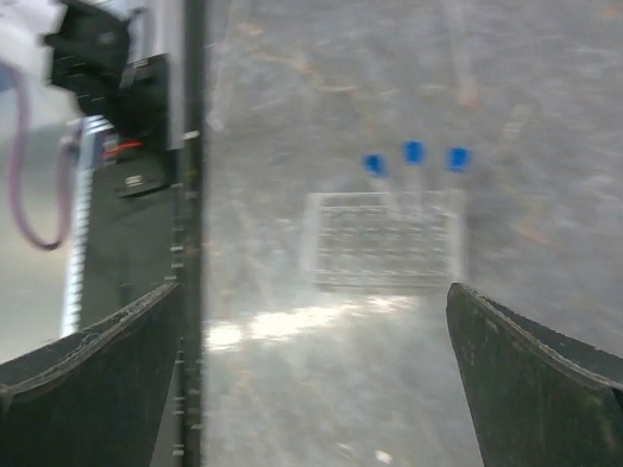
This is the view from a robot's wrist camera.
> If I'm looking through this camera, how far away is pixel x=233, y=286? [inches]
17.5 inches.
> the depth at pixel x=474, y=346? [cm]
12.3 centimetres.
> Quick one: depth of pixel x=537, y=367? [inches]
3.4 inches.
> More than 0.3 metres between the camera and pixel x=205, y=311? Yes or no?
Yes.
